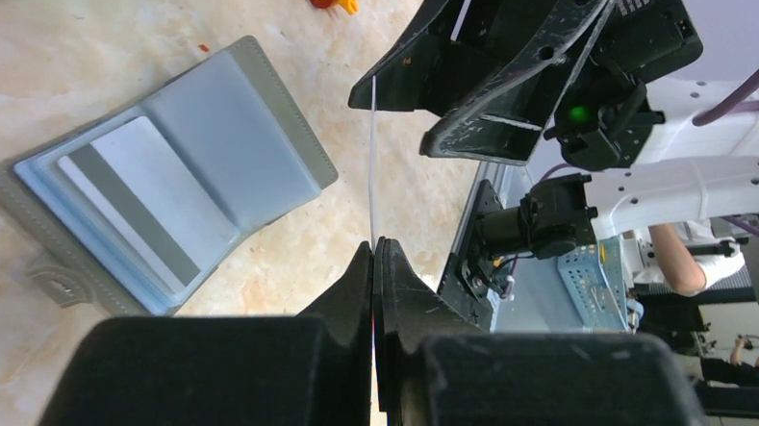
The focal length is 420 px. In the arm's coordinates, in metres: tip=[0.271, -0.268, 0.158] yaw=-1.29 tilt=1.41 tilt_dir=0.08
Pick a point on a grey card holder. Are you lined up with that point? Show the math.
Grey card holder: at (66, 272)
Spot straight below the gripper: (193, 297)
Offset right in the image ≈ -0.058 m
Offset up in the image ≈ 0.003 m
Image right, in the arm's axes = (cos(yaw), sin(yaw)) = (cos(-1.29), sin(-1.29)) = (0.277, -0.961)
Image up, in the arm's axes = (-sin(yaw), cos(yaw)) = (0.961, 0.277)
Move = offset right × image right + offset up × image up = -0.058 × (0.277, -0.961) + 0.003 × (0.961, 0.277) = (-0.013, 0.057) m
Goal = tip + move = (0.271, -0.268) + (-0.013, 0.057) = (0.258, -0.211) m
Distance to move = √((-0.013)² + 0.057²) = 0.058 m
Lined up (within 0.02 m)? 0.058 ≥ 0.02, so no
